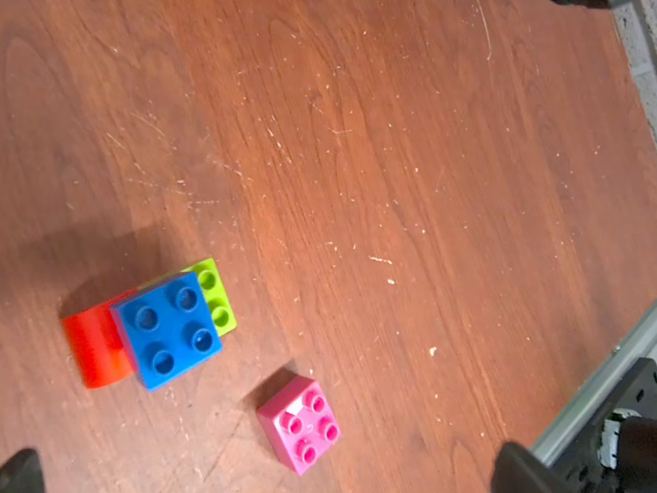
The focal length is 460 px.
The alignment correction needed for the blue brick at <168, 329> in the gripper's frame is 0.04 m to the left and 0.03 m down.
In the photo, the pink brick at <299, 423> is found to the right of the gripper.
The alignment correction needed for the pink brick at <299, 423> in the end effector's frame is 0.01 m to the right and 0.11 m down.
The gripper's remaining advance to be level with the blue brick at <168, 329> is 0.07 m.
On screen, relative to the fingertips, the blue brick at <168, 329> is higher.
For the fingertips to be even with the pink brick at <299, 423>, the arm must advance 0.10 m.
